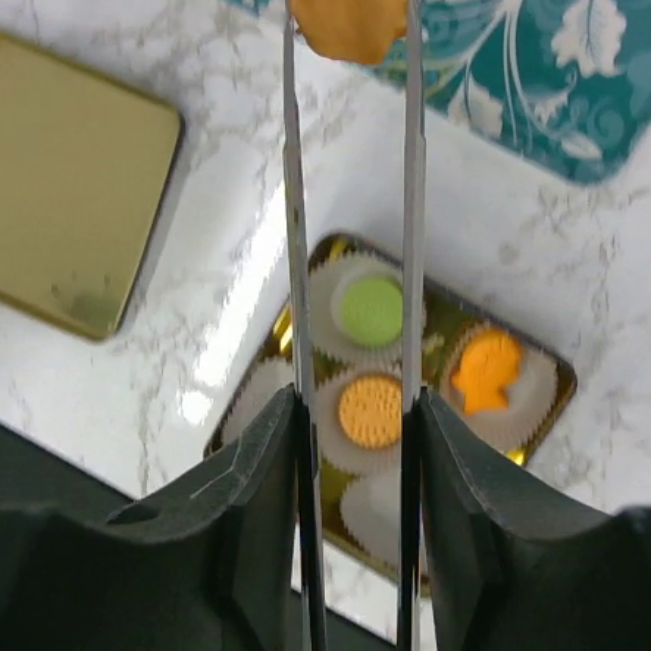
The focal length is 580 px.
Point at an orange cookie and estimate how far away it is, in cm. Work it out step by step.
Location: (488, 366)
Edge pixels: (471, 414), (501, 330)
Apparent span = sqrt((501 - 471)**2 + (414 - 330)**2) = 89 px
Real span ~ 5.6 cm
Distance from the camera = focal length * real span / apparent span = 580 * 5.6 / 89 = 36.5 cm
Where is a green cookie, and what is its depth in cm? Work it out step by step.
Location: (371, 303)
Edge pixels: (371, 277), (371, 346)
Apparent span = 346 - 277 = 69 px
Real span ~ 4.4 cm
Distance from the camera = focal length * real span / apparent span = 580 * 4.4 / 69 = 37.0 cm
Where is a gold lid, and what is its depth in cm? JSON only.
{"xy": [47, 156], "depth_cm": 39.9}
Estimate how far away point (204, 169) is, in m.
0.389
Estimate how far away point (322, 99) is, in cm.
37.2
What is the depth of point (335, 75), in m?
0.369
